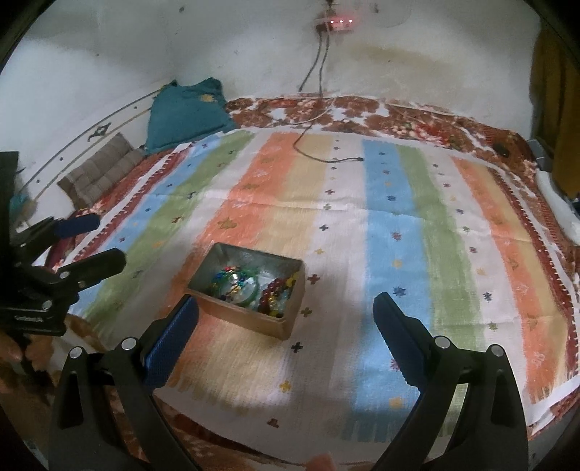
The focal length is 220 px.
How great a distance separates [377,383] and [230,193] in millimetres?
487

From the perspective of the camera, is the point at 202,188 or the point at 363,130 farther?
the point at 363,130

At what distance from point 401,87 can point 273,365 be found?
1.155m

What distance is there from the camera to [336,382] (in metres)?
0.228

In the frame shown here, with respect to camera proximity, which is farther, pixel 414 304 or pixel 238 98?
pixel 238 98

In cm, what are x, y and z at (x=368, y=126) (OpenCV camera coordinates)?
(30.7, -42.9, 75.4)

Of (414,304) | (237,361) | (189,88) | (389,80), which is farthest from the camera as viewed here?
(189,88)

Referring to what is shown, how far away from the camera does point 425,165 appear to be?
1.872 ft

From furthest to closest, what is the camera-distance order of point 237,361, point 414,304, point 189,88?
point 189,88 → point 414,304 → point 237,361

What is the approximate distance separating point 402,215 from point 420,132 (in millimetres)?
568

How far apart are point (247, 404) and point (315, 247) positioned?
27.7 centimetres

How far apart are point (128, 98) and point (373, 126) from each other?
1185mm

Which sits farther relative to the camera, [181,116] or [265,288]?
[181,116]

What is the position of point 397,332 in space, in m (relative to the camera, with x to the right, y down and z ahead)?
(0.047, 0.041, 0.082)

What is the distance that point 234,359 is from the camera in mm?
258

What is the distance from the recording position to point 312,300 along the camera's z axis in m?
0.321

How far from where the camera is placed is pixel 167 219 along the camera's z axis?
478 millimetres

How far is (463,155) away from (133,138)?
1474 mm

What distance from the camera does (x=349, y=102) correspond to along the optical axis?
85.9cm

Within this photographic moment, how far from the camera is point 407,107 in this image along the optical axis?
0.792 m

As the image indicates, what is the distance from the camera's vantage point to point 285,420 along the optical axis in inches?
7.65

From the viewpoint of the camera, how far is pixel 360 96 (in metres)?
0.861

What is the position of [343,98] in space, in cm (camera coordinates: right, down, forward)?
(25.0, -64.8, 87.6)
